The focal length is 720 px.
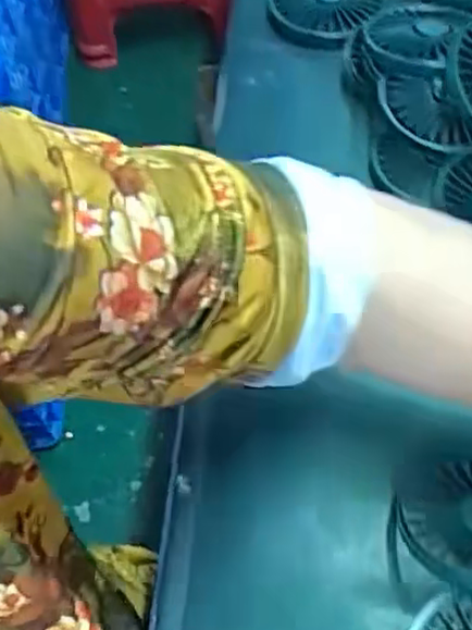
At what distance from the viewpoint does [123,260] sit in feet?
0.75

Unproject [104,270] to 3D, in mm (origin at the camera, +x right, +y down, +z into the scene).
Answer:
(-37, -12, 225)

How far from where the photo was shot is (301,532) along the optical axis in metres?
0.33

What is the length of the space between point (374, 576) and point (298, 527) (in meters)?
0.04

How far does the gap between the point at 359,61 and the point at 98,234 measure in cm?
34.2

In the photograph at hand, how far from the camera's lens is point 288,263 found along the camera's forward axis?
0.26 metres

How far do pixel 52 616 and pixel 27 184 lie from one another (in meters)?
0.14

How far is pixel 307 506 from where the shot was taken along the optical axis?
342mm

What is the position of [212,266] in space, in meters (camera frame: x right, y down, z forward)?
(-0.006, -0.015, 0.244)

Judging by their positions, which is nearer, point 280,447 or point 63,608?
point 63,608

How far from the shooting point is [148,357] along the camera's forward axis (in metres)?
0.26

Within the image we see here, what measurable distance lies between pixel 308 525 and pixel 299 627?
4.7 centimetres

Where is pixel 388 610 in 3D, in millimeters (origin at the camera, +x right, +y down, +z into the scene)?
(69, 134, 310)

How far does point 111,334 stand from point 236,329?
0.05 metres

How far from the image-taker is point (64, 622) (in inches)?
9.65

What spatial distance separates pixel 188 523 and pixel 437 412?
0.14 meters

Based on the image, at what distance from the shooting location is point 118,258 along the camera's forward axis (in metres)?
0.23

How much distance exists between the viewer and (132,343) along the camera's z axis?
0.25 meters

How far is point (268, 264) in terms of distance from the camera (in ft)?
0.84
